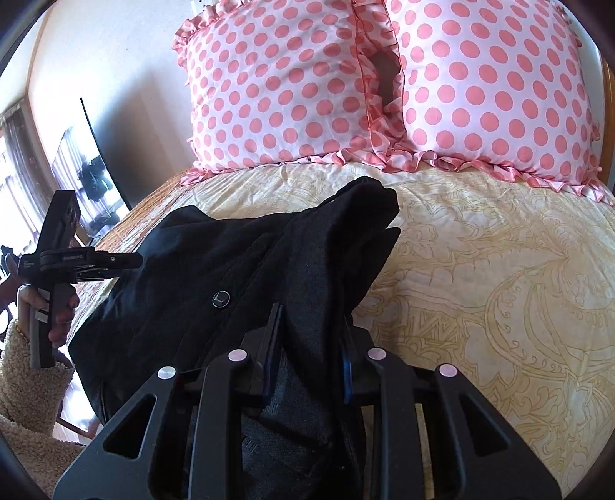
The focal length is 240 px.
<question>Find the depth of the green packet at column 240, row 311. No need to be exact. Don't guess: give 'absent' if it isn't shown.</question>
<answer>absent</answer>
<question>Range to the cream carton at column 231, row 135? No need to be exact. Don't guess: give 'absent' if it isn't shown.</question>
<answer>absent</answer>
<question>Camera-to-bed at column 481, row 269 range? No need to be exact. Don't guess: give 'absent' if it isn't shown.</question>
<answer>16 cm</answer>
